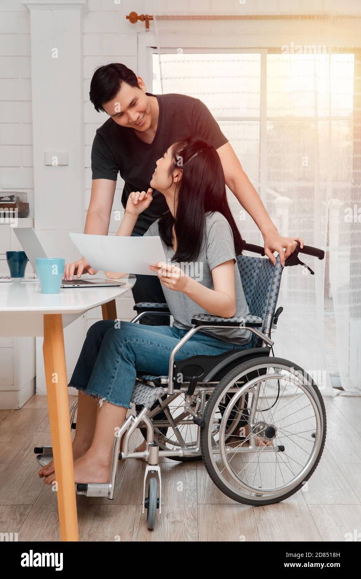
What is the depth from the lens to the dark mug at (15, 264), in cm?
189.5
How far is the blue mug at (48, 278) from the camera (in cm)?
140.2
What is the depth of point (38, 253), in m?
1.743
